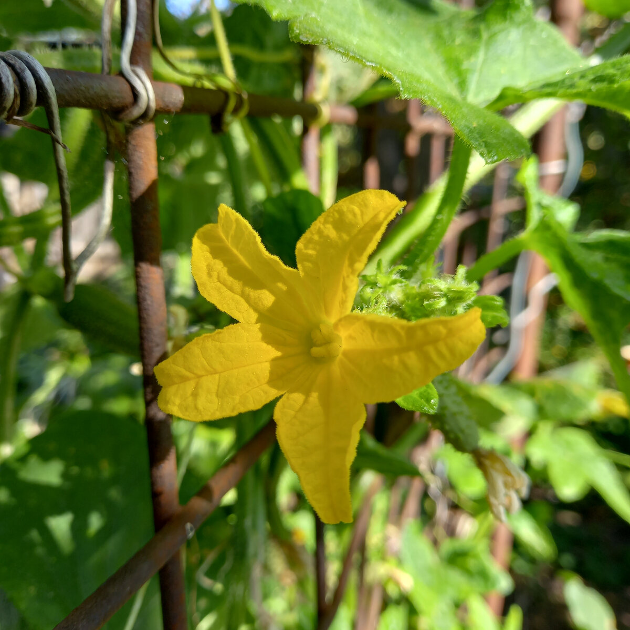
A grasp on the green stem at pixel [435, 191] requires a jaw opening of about 0.5 cm.
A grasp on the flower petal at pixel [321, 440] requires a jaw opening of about 1.0 cm.
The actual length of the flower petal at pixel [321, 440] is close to 1.9 cm.
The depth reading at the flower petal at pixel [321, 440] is 7.8 cm.
